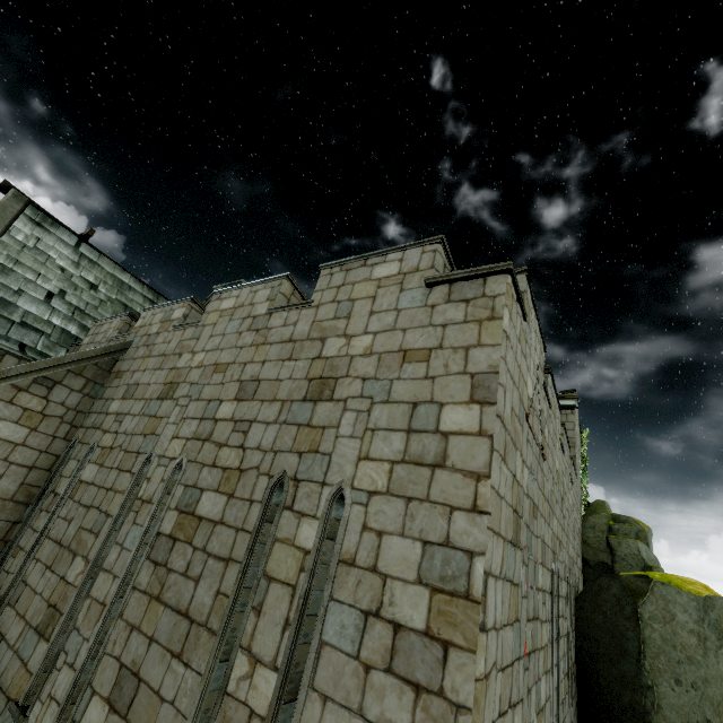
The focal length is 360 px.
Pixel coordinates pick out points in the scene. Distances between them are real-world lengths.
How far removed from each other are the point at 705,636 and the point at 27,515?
15.2 m

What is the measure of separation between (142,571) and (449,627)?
439cm

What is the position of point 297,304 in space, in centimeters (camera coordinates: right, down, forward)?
(-114, -102, 646)

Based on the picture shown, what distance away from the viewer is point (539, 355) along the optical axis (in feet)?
21.5

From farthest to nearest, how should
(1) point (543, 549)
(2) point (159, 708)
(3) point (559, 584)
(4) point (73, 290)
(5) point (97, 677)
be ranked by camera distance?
1. (4) point (73, 290)
2. (3) point (559, 584)
3. (1) point (543, 549)
4. (5) point (97, 677)
5. (2) point (159, 708)

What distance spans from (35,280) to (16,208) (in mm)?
3083

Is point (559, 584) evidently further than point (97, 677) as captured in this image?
Yes

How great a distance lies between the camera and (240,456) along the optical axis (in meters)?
5.24

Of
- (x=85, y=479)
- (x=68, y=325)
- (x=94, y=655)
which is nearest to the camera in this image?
(x=94, y=655)

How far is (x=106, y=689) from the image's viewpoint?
436 centimetres

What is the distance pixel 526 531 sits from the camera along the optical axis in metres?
4.70

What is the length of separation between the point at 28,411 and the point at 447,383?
29.4ft

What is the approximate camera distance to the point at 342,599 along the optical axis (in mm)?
3523

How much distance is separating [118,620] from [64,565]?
2090 mm

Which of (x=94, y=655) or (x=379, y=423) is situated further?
(x=94, y=655)

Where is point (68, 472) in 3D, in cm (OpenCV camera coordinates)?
(-616, 234, 760)

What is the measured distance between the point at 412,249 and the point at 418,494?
12.1 ft

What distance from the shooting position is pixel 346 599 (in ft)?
11.5

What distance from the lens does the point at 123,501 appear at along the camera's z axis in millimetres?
6102

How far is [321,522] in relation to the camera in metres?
4.04

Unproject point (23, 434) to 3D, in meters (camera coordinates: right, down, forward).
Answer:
(-7.19, 1.55, 7.68)

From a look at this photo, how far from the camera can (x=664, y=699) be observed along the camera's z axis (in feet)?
26.0

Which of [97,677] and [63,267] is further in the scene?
[63,267]
